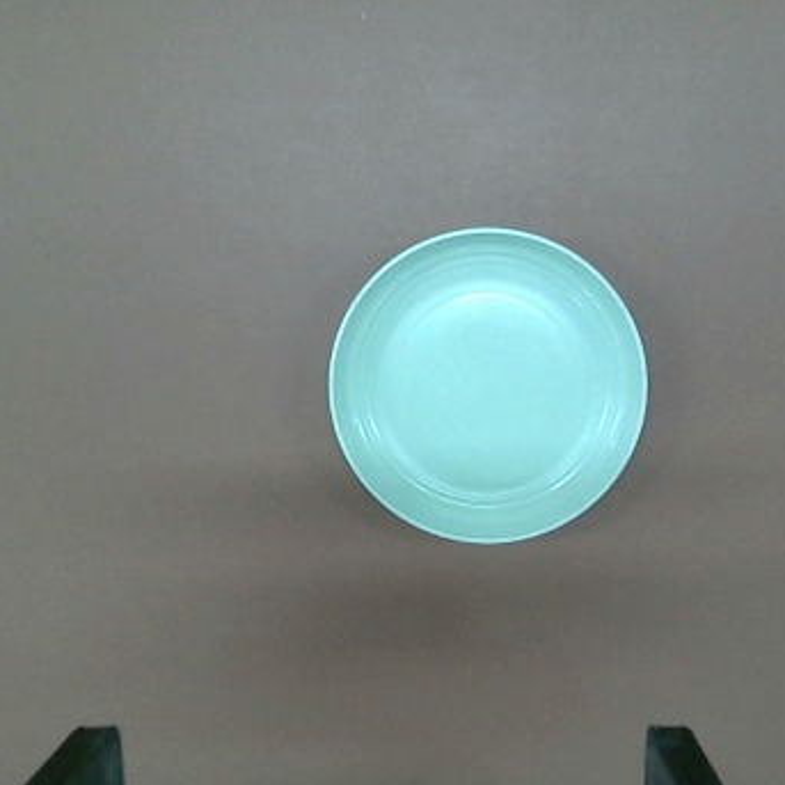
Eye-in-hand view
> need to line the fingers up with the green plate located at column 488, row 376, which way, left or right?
Right.
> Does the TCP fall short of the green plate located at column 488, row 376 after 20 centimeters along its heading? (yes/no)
Yes.
